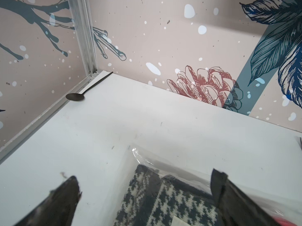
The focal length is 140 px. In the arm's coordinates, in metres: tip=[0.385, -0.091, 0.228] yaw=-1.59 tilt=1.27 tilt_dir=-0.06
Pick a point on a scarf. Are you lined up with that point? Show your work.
Scarf: pixel (162, 200)
Spot straight below the gripper: (132, 222)
Error right in the picture ≈ 0.050 m
Error up in the picture ≈ 0.030 m
Picture right, in the arm's axes = (cos(yaw), sin(yaw)) = (cos(-1.59), sin(-1.59)) = (-0.019, -1.000)
Picture up, in the arm's axes = (-sin(yaw), cos(yaw)) = (1.000, -0.019)
Move = error right * picture right + error up * picture up = 0.050 * (-0.019, -1.000) + 0.030 * (1.000, -0.019) = (0.029, -0.051) m
Goal = tip + move = (0.385, -0.091) + (0.029, -0.051) = (0.414, -0.142) m
Length of the move = sqrt(0.029^2 + (-0.051)^2) = 0.059 m
Lined up (within 0.02 m)? 0.059 >= 0.02, so no
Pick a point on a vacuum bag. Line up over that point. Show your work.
Vacuum bag: pixel (141, 155)
Spot straight below the gripper: (132, 222)
Error right in the picture ≈ 0.017 m
Error up in the picture ≈ 0.127 m
Picture right, in the arm's axes = (cos(yaw), sin(yaw)) = (cos(-1.59), sin(-1.59)) = (-0.019, -1.000)
Picture up, in the arm's axes = (-sin(yaw), cos(yaw)) = (1.000, -0.019)
Move = error right * picture right + error up * picture up = 0.017 * (-0.019, -1.000) + 0.127 * (1.000, -0.019) = (0.127, -0.019) m
Goal = tip + move = (0.385, -0.091) + (0.127, -0.019) = (0.512, -0.110) m
Length of the move = sqrt(0.127^2 + (-0.019)^2) = 0.128 m
Lined up to begin with (within 0.02 m)? 0.128 >= 0.02, so no
